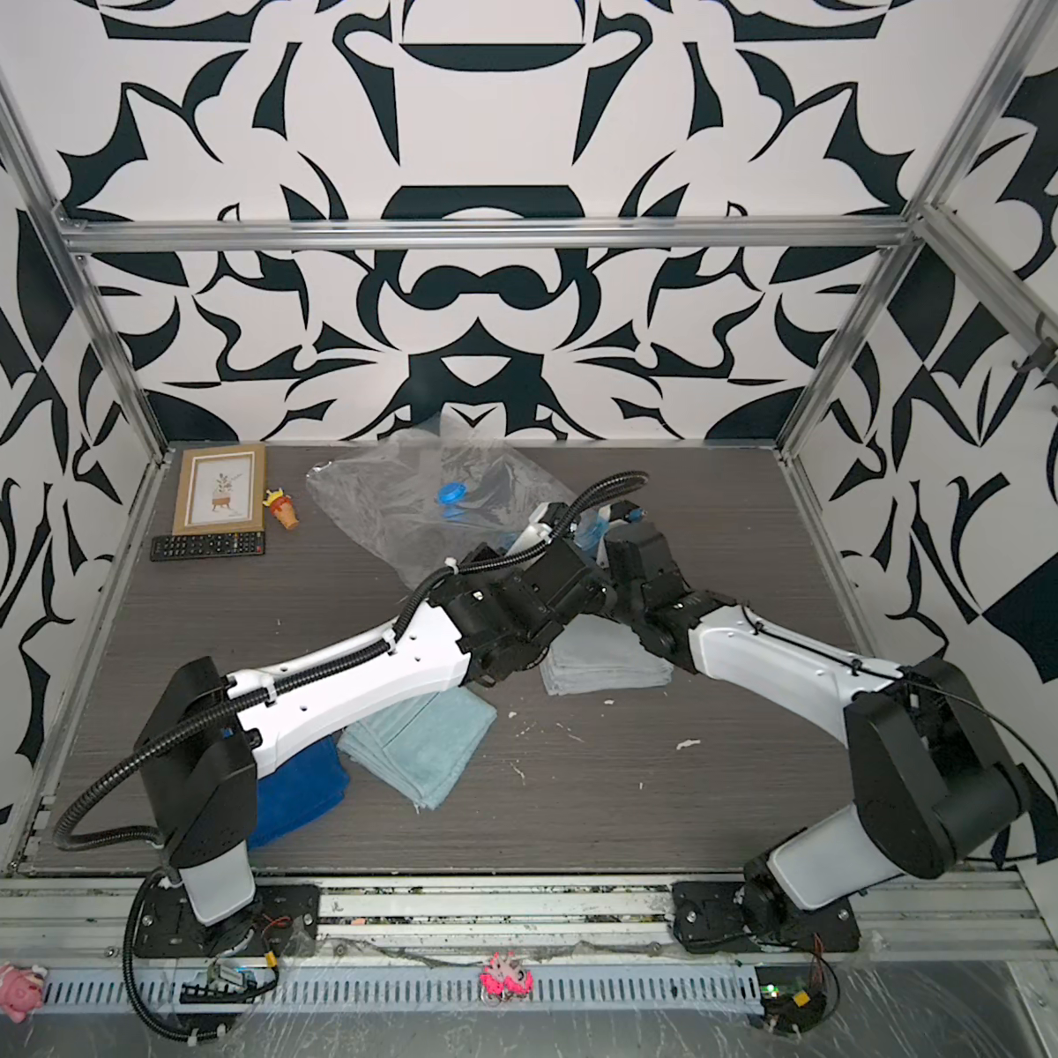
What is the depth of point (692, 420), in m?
1.240
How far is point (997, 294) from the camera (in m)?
0.776
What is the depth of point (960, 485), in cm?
86.8
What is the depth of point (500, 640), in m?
0.536
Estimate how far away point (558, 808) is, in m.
0.843
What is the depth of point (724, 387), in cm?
118.2
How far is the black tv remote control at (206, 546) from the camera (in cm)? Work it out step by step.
Opposite edges: (147, 550), (266, 543)
Real span ~ 18.2 cm
Span in the image = sqrt((266 - 147)**2 + (550 - 543)**2) = 119 px
Focal length ~ 670 px
Depth = focal length * real span / span in the image = 670 * 18.2 / 119 = 102.5 cm
